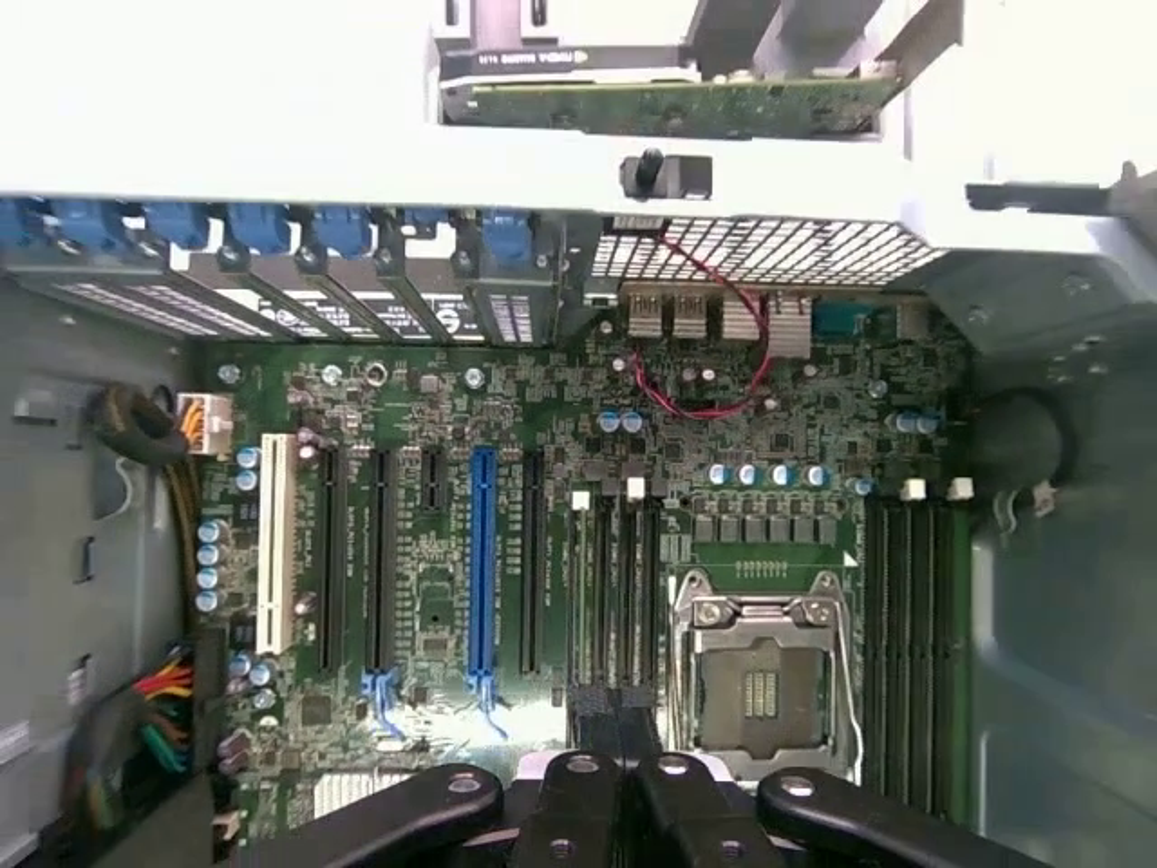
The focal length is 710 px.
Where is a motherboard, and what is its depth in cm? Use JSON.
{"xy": [456, 537], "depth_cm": 29.3}
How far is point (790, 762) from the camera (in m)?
0.29
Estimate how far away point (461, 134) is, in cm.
14.6
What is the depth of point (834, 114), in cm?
26.0
